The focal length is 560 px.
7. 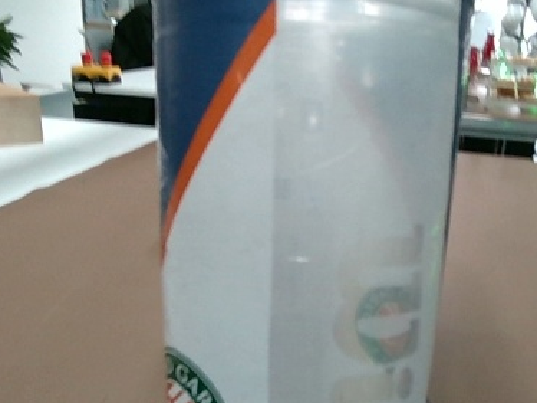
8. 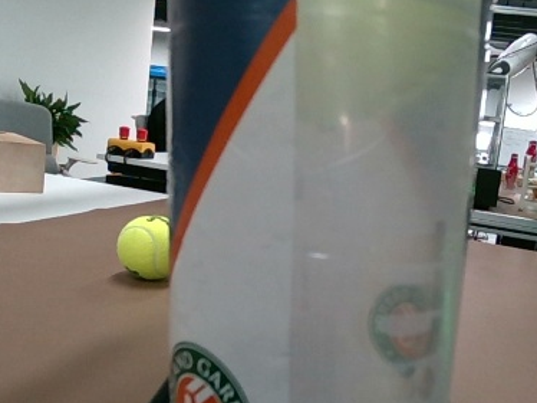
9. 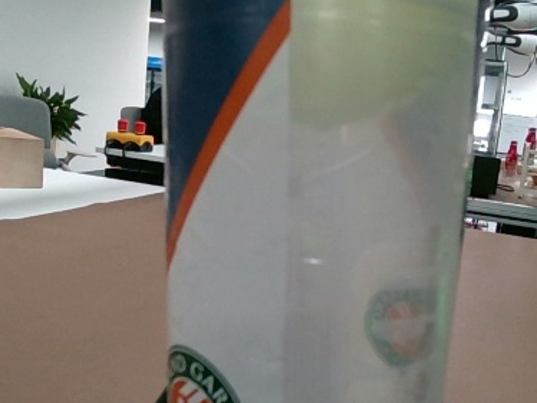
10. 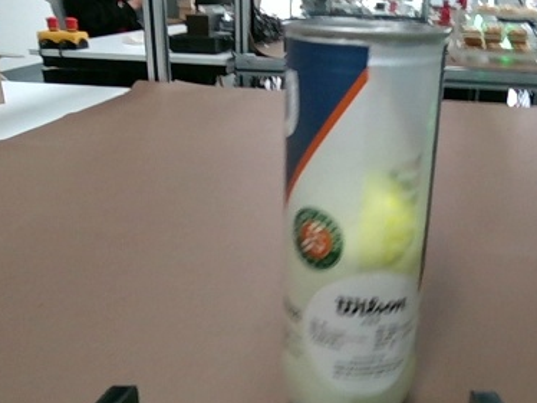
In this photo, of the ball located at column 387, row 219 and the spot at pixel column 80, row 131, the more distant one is the spot at pixel column 80, row 131.
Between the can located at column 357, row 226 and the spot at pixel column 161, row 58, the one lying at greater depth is the spot at pixel column 161, row 58.
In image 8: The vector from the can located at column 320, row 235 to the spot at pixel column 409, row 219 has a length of 1.6 cm.
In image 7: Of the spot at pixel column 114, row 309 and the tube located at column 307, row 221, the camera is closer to the tube located at column 307, row 221.
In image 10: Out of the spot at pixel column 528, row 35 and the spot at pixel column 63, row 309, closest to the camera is the spot at pixel column 63, row 309.
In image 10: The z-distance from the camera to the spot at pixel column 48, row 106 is 112.4 cm.
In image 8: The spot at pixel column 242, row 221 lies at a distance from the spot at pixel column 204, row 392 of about 3.5 cm.
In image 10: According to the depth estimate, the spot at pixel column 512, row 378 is 32.8 cm from the camera.
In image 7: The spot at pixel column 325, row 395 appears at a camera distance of 10.1 cm.
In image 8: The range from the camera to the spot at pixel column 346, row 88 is 9.2 cm.
